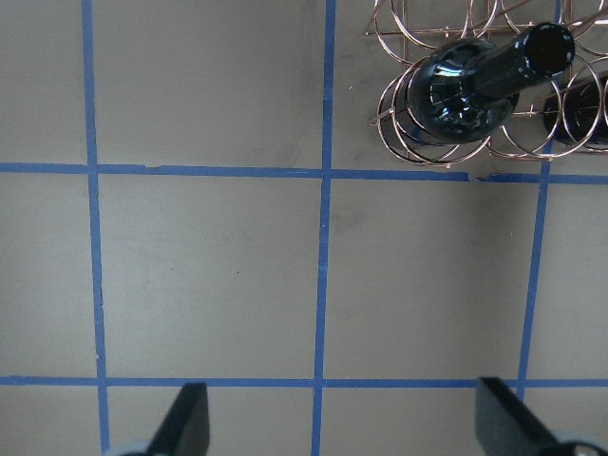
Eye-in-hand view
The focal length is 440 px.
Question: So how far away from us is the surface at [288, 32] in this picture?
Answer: Approx. 44.4 cm.

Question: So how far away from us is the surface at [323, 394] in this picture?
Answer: Approx. 50.9 cm.

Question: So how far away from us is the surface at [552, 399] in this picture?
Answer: Approx. 51.9 cm.

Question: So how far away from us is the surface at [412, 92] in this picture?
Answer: Approx. 31.9 cm.

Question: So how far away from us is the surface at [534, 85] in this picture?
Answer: Approx. 22.7 cm.

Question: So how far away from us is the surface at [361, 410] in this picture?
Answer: Approx. 51.4 cm.

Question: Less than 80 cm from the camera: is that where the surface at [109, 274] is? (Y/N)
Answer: Y.

